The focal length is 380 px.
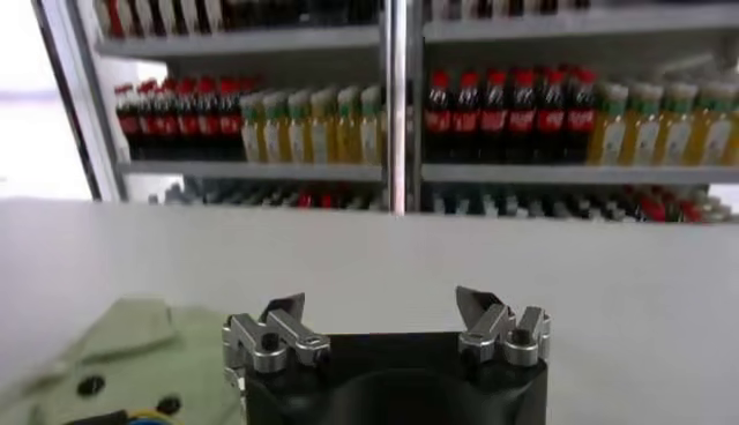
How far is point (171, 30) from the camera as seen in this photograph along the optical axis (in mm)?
715

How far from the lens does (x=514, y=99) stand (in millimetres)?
617

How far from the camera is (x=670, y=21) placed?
53.9 cm

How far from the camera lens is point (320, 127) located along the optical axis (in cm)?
68.1

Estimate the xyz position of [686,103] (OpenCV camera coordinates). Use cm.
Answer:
(49.5, -18.0, 60.1)

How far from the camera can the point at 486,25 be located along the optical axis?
0.581 m

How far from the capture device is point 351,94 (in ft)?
2.232

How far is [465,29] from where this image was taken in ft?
1.922

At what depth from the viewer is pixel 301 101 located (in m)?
0.696

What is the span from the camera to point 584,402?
21.7 centimetres
